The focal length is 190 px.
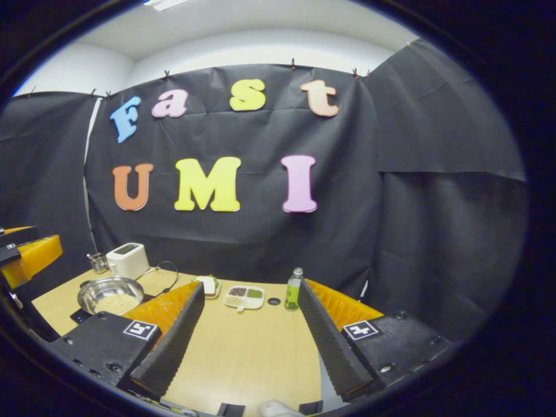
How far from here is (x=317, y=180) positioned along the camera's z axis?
90.9cm

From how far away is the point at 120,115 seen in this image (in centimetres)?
80.9

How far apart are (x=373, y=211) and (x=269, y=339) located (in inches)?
33.18

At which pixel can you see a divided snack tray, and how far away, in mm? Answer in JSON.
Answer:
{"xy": [244, 296], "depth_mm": 689}

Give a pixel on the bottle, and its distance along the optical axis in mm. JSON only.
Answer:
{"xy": [293, 288], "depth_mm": 597}

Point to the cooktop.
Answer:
(79,315)

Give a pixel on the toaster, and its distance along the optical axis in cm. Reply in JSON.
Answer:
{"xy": [127, 259], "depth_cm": 63.2}

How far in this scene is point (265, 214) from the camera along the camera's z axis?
93.6 centimetres

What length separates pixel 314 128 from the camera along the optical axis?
2.961 feet

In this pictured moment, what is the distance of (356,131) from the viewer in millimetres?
887

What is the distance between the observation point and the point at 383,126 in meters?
0.802

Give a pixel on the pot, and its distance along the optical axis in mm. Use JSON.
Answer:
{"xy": [109, 291], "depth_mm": 438}

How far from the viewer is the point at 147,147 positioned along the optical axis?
85.9 cm

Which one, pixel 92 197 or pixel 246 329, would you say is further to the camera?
pixel 92 197

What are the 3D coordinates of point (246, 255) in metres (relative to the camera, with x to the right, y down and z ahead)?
(-0.164, 0.286, 0.954)

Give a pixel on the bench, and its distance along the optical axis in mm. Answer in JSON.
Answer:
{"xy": [248, 347], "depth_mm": 413}

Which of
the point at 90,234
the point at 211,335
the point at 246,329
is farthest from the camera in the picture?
the point at 90,234

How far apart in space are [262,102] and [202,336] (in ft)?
4.108

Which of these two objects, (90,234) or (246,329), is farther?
(90,234)

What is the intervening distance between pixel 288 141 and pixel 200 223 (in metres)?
0.684

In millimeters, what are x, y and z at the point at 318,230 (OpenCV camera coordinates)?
(213, 128, 943)

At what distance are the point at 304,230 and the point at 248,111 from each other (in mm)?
799

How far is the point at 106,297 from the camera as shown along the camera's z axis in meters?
0.406
